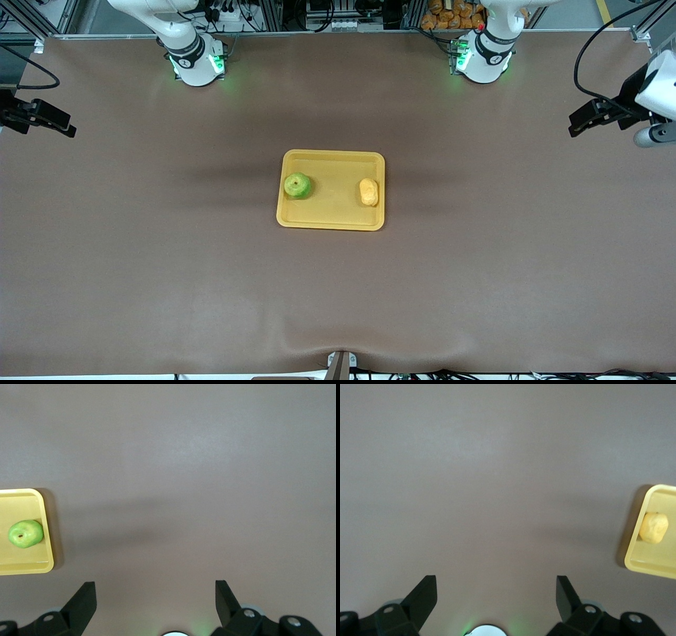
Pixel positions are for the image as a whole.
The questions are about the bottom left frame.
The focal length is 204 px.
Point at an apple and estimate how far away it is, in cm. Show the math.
Location: (25, 533)
Endpoints: (21, 521), (30, 547)
Apparent size = √((30 − 21)² + (547 − 521)²) = 28 px
True size ≈ 7.9 cm
Depth = focal length × true size ÷ apparent size = 204 × 7.9 ÷ 28 = 57.6 cm
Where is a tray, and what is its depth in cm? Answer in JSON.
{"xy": [29, 567], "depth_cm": 63.2}
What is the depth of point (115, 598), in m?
0.677
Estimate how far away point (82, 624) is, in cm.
12.7
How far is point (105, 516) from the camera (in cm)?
62.3
